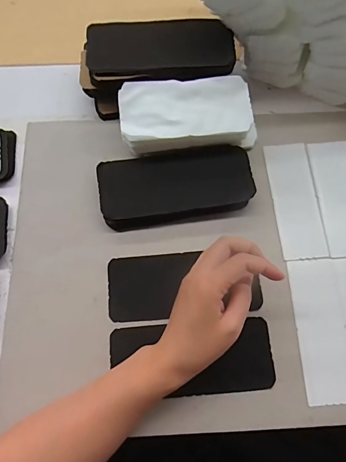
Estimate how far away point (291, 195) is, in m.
0.435
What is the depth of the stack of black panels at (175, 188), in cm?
43.4
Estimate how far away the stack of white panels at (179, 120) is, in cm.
43.6
